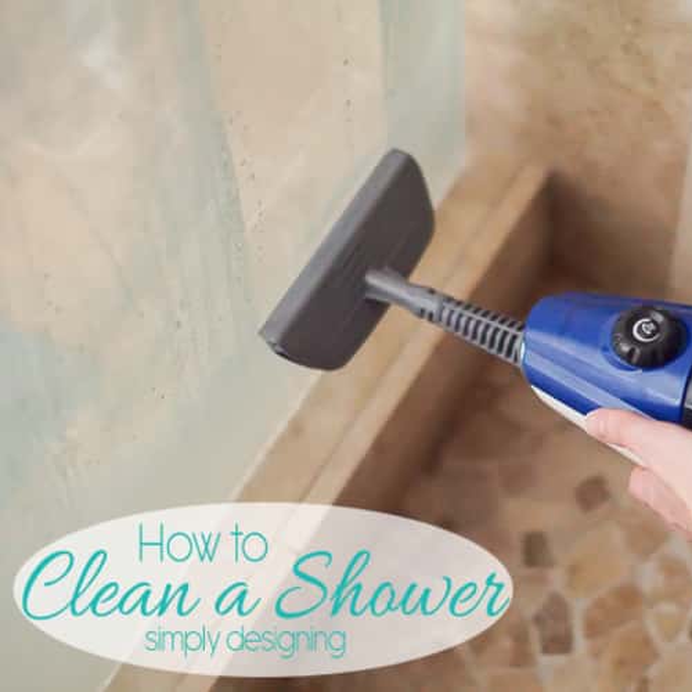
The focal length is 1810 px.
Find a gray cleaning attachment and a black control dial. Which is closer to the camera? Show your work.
Gray cleaning attachment: at (377, 280), depth ≈ 145.4 cm
Black control dial: at (647, 337), depth ≈ 127.0 cm
Depths: 127.0 < 145.4
Closer to the camera: black control dial
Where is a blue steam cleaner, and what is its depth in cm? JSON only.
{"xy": [588, 342], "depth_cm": 130.3}
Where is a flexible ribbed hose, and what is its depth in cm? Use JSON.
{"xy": [480, 328], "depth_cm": 138.7}
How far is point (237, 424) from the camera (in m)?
1.457
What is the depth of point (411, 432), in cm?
156.7
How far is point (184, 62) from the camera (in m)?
1.215
